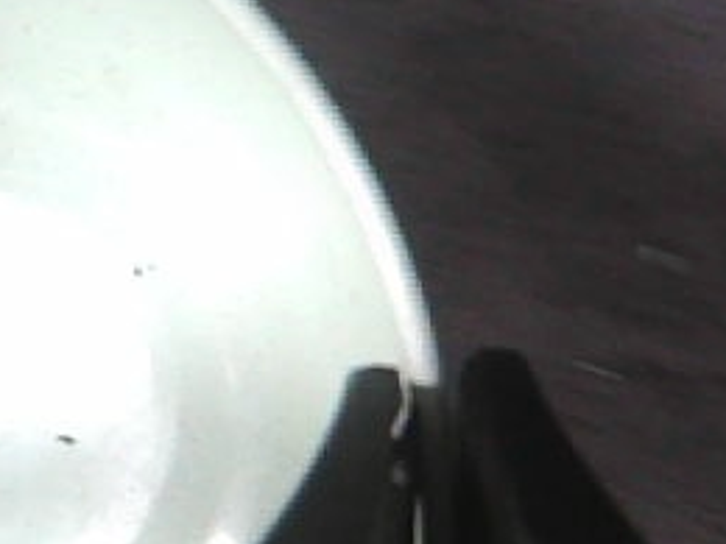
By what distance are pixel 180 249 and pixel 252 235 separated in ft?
0.04

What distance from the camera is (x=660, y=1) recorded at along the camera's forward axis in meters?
0.21

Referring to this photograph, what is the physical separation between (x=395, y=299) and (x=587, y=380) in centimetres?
10.1

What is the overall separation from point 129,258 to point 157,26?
1.34 inches

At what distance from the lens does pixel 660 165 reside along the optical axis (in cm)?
21.1

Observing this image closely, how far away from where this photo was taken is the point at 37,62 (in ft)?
0.50

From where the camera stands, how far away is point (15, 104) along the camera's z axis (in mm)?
157

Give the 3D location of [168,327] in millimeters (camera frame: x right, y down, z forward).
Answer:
(-23, 6, 167)

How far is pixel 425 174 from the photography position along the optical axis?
0.713 ft

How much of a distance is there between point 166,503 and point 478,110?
82mm

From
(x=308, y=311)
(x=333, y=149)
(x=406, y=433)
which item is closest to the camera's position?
(x=406, y=433)

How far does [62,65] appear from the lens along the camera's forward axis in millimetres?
151

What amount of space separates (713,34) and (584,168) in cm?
2.9

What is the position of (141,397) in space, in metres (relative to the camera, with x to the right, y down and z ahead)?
(-0.026, 0.015, 0.170)

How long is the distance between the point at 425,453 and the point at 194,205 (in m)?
0.06

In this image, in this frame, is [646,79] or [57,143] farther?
[646,79]

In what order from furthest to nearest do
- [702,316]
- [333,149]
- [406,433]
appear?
[702,316]
[333,149]
[406,433]

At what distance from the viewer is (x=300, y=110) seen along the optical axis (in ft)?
0.43

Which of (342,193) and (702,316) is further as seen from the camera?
(702,316)

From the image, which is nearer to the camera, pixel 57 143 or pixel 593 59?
pixel 57 143

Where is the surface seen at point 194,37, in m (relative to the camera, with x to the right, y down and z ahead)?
(-0.017, -0.024, 0.140)

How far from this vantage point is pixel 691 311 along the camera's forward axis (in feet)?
0.69

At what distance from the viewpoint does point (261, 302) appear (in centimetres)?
15.7
